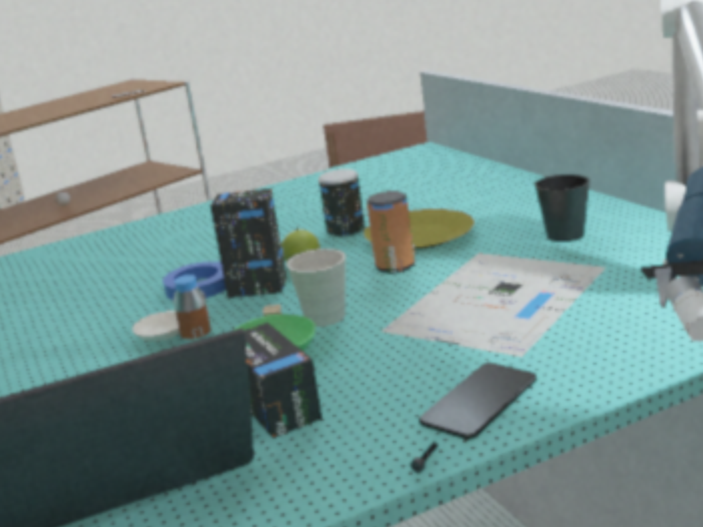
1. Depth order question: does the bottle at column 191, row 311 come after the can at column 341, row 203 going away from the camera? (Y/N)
N
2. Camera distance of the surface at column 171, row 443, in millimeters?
949 mm
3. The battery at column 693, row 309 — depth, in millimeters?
892 mm
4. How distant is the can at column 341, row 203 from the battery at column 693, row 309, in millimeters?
838 mm
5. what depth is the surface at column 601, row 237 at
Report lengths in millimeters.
1506 mm
